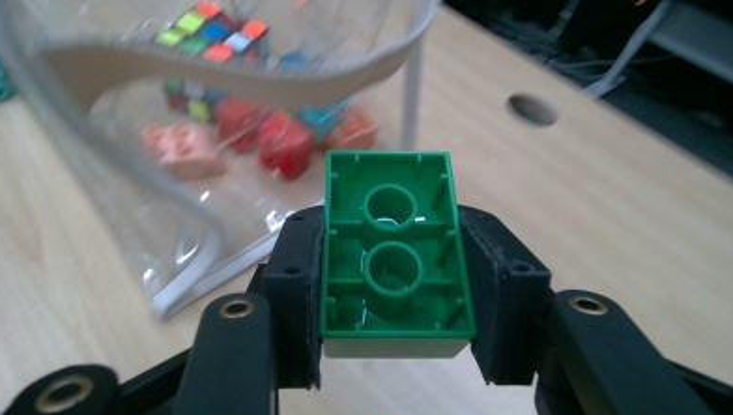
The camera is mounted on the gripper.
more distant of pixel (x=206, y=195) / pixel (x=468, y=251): pixel (x=206, y=195)
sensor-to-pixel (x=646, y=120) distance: 1706 millimeters
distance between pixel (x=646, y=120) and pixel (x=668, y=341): 1792 millimeters
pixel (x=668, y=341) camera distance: 261 millimeters
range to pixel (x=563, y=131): 386 millimeters
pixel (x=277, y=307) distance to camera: 70 millimeters
